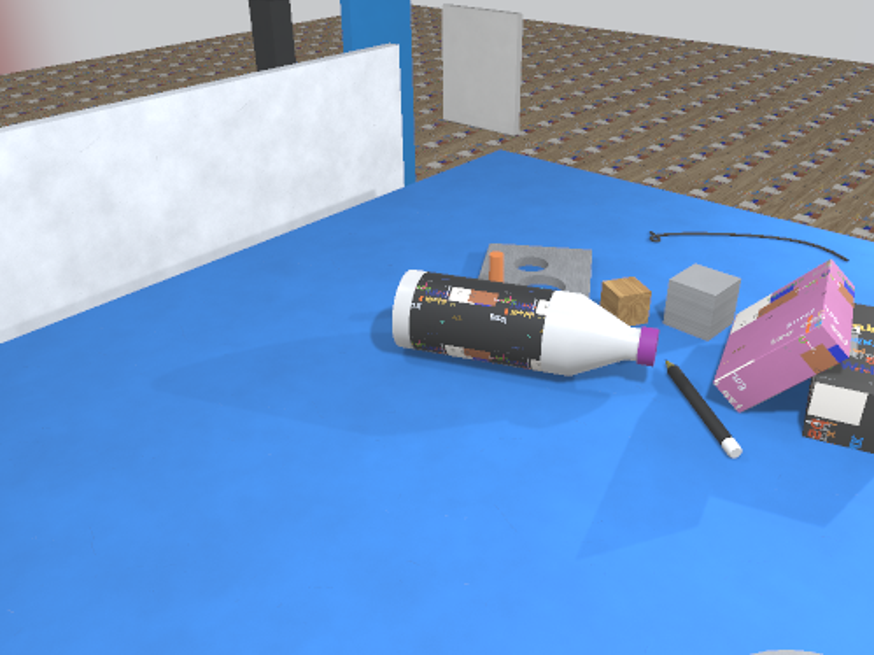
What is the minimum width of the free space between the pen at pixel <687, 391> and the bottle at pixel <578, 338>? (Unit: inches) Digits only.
0.7
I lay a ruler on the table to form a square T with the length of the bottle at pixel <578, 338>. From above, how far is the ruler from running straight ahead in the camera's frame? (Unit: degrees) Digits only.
20
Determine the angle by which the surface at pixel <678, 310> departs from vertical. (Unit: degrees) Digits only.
0
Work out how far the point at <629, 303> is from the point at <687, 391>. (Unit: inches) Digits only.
4.7
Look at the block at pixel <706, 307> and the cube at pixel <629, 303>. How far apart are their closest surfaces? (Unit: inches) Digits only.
0.5
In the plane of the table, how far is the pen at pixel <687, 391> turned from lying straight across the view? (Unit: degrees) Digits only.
81
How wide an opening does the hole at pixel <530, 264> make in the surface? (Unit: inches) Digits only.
1.4
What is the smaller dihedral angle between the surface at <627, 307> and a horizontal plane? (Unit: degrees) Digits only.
90
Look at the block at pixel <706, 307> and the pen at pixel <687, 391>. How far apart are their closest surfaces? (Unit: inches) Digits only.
2.3
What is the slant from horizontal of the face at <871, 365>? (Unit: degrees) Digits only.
0
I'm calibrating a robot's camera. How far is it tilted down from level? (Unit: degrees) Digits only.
30
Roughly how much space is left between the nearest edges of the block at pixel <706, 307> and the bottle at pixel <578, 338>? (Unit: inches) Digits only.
3.0
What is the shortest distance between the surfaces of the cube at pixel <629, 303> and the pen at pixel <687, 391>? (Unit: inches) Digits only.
2.6
